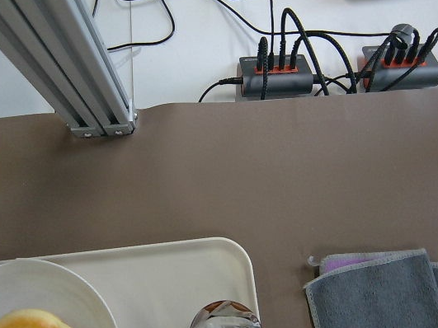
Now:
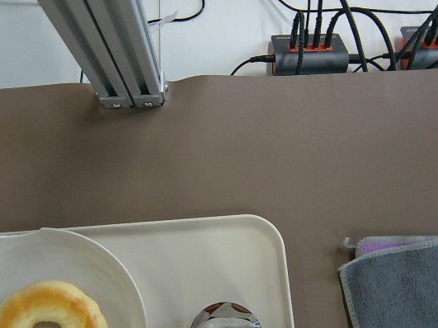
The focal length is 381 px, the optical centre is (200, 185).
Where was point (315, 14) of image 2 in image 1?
[279, 37]
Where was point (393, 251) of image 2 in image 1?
[355, 268]
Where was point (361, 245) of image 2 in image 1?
[325, 263]
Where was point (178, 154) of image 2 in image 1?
[149, 180]
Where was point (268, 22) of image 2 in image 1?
[236, 44]
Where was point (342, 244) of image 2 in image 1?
[307, 262]
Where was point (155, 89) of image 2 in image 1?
[123, 119]
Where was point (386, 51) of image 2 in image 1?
[347, 72]
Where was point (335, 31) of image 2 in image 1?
[300, 52]
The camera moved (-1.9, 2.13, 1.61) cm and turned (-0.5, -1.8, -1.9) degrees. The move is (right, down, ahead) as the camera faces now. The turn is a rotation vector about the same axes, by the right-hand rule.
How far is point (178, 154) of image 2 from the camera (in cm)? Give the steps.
Match in image 1: (149, 180)
Lens distortion: small
With the camera's turn undone = (149, 180) rotated by (0.5, 1.8, 1.9) degrees = (161, 175)
Disparity in y = 175 - 154 = 21 px
Pixels from centre = 175 - 185 = -10 px
Depth = (focal length · move down - pixels from centre · move ahead) / disparity = (381 · 2.13 - (-10) · 1.61) / 21 = (811.53 - (-16.1)) / 21 = 827.63 / 21 = 39.4 cm
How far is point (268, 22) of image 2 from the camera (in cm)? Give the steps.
Match in image 1: (236, 44)
Lens distortion: small
With the camera's turn undone = (236, 44) rotated by (0.5, 1.8, 1.9) degrees = (253, 41)
Disparity in y = 41 - 22 = 19 px
Pixels from centre = 41 - 185 = -144 px
Depth = (focal length · move down - pixels from centre · move ahead) / disparity = (381 · 2.13 - (-144) · 1.61) / 19 = (811.53 - (-231.84)) / 19 = 1043.37 / 19 = 54.9 cm
